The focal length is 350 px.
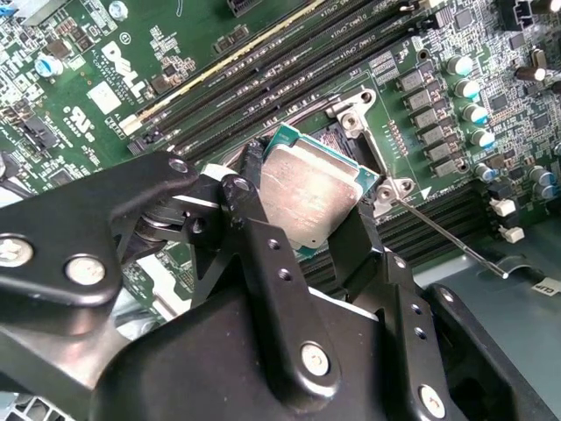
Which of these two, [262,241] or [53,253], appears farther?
[262,241]

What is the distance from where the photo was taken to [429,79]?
170mm

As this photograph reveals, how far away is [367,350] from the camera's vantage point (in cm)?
8.1

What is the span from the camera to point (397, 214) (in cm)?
20.5

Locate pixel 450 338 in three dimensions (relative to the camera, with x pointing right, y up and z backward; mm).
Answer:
(50, -38, -100)

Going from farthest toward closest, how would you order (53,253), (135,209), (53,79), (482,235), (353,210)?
(482,235) → (53,79) → (353,210) → (135,209) → (53,253)

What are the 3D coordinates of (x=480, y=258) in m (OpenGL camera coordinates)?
(0.084, -0.021, -0.143)

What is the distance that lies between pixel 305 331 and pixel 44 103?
0.184 metres

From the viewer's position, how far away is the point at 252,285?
7.8cm

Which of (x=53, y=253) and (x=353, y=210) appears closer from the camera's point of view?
(x=53, y=253)

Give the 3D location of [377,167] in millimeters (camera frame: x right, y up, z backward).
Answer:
(54, 23, -191)

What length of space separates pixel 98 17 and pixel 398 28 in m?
0.139

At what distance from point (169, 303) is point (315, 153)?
0.100m

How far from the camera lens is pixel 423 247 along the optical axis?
0.215 metres

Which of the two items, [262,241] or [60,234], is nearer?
[60,234]

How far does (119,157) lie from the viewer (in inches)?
7.50

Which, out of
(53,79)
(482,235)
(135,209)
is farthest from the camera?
(482,235)

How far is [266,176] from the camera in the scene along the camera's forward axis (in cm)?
14.2

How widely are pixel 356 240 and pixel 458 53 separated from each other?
10.8 centimetres

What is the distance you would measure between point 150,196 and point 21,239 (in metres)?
0.033

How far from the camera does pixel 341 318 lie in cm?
8.6

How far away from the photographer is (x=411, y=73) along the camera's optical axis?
6.43 inches

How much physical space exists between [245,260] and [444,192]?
0.156 m
